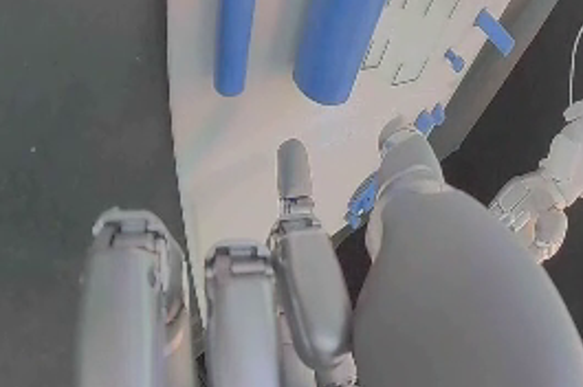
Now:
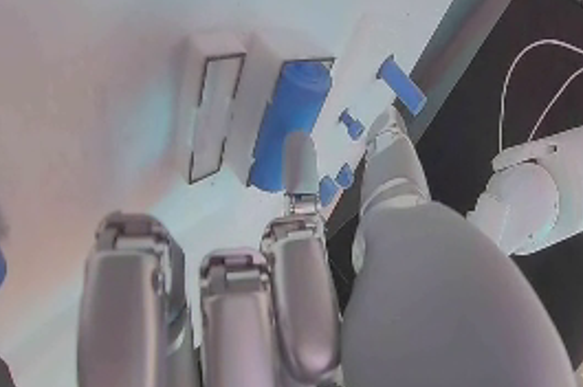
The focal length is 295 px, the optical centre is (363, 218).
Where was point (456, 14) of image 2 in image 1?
out of view
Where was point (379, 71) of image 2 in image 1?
[476, 19]
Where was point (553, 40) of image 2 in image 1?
out of view
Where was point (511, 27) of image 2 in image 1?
out of view
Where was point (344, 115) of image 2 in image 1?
[448, 52]
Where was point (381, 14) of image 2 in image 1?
out of view
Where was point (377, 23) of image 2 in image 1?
out of view
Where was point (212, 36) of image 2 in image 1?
out of view
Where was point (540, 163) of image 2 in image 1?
out of view
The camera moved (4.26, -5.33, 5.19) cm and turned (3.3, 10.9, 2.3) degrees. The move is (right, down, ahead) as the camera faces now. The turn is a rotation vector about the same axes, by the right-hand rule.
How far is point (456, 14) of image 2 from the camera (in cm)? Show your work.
In image 1: out of view, so can't triangulate
Depth by eye ≈ 31.9 cm
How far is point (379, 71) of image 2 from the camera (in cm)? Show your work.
In image 1: (476, 19)
Lens distortion: too large to triangulate
Depth by eye ≈ 23.4 cm
